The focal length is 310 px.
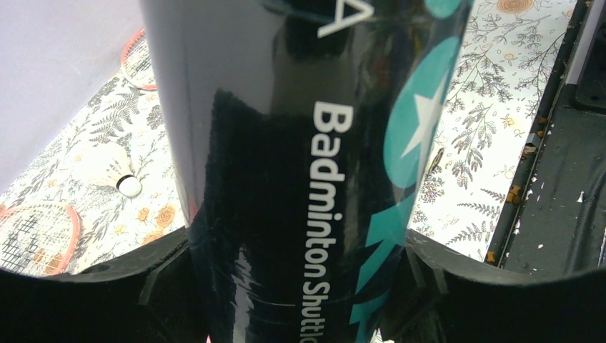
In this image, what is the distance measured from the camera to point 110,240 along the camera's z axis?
407mm

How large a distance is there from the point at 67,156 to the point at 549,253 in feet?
2.235

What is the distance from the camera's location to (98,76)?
2.017ft

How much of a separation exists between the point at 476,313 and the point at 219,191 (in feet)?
0.183

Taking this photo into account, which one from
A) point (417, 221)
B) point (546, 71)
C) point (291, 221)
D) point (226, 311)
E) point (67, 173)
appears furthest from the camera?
point (67, 173)

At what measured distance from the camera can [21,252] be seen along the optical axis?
44.3 cm

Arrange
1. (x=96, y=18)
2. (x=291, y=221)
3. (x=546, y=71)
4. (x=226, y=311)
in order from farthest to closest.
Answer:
(x=96, y=18)
(x=546, y=71)
(x=226, y=311)
(x=291, y=221)

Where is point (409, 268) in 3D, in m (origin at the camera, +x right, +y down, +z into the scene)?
(0.031, 0.028, 0.091)

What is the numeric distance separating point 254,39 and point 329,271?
4.9cm

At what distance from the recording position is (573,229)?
0.852 feet

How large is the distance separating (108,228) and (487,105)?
503 millimetres

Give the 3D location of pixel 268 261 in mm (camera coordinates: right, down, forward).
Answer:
(-8, 19, 66)

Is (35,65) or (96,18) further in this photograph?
(96,18)

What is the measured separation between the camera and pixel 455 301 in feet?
0.221

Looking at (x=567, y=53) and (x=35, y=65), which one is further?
(x=35, y=65)

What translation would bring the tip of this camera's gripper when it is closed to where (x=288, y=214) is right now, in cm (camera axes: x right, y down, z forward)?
(-0.1, -1.1, -8.9)

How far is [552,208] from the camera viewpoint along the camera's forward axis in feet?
0.892

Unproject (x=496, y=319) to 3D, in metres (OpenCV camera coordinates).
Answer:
(0.034, 0.025, 0.054)

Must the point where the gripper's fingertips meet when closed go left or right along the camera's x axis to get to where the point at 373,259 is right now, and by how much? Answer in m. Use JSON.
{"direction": "right", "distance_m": 0.018}

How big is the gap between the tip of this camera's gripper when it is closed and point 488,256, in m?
0.212

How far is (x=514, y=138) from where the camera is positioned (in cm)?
31.3

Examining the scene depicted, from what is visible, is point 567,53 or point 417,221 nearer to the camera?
point 417,221

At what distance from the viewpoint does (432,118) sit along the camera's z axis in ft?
0.200

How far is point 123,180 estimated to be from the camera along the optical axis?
416 mm

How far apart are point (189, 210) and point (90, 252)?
435 mm

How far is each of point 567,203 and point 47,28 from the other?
30.56 inches

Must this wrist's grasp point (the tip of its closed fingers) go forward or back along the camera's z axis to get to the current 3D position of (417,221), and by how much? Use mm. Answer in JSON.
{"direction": "forward", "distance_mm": 153}
